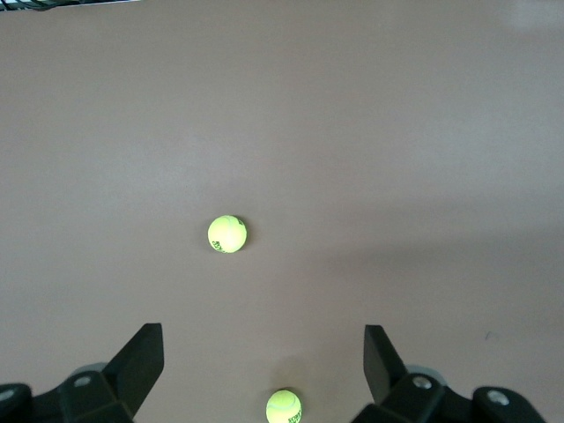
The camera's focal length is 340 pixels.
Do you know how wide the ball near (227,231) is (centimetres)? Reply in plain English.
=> I'd put it at 6.7 cm.
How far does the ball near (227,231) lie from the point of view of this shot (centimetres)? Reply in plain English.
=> Depth: 59.6 cm.
